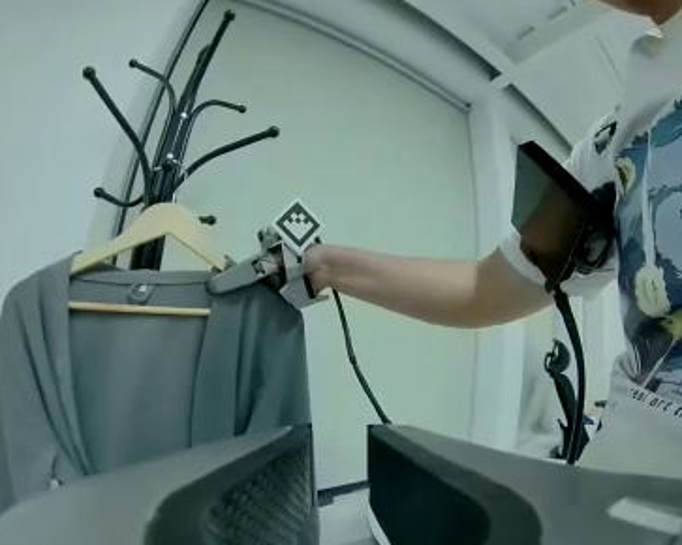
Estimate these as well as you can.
Is point column 98, row 239 in front of point column 203, row 397, as seen from the camera?
no

Are the camera and point column 446, row 374 less than 200 cm apart?
yes

is the camera less than 200 cm away from point column 188, row 59
yes

Seen from the camera, which is farther off, point column 468, row 359 or point column 421, row 529? Tell me briefly.
Point column 468, row 359, I'd say.

Work out how far point column 341, row 57 is from the camera's viewpoint. Tell me briefly.
Roughly 114.3 cm.

What distance separates point column 188, row 59 from point column 98, row 239? Answer in a sentence.
It's about 76.8 cm.

